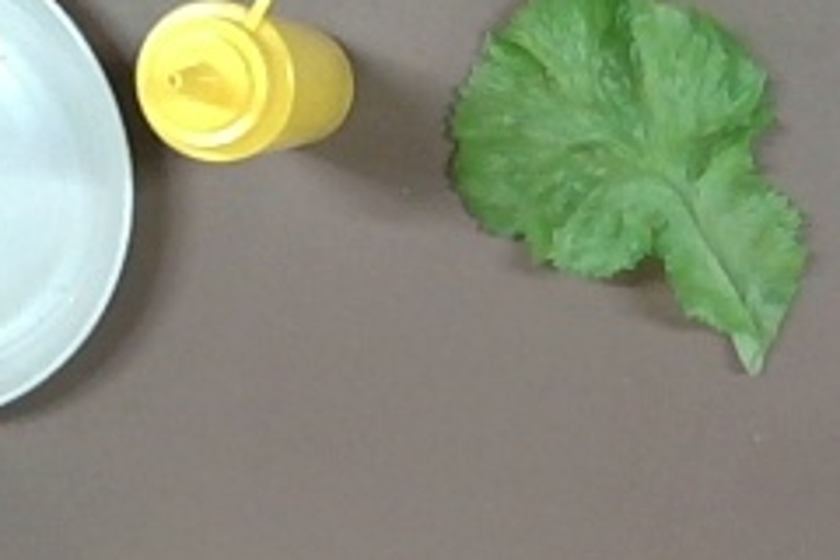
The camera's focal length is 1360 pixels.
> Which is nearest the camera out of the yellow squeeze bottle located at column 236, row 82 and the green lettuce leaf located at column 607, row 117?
yellow squeeze bottle
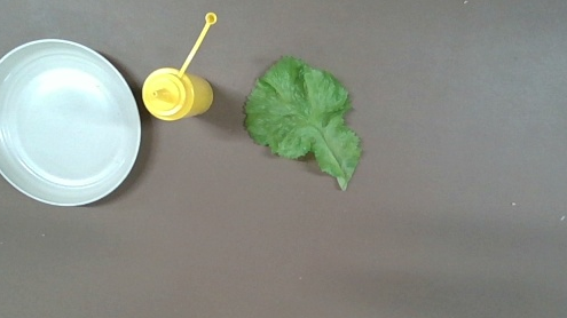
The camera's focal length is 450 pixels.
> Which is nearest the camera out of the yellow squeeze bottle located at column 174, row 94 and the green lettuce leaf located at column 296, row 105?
yellow squeeze bottle
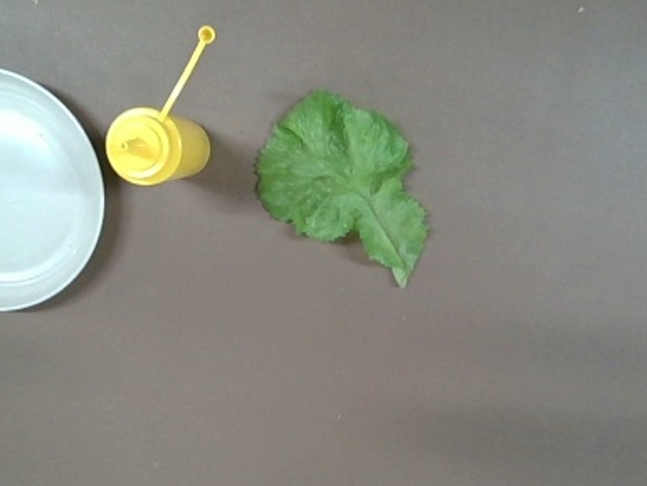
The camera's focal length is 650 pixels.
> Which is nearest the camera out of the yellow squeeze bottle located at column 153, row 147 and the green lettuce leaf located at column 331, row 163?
yellow squeeze bottle
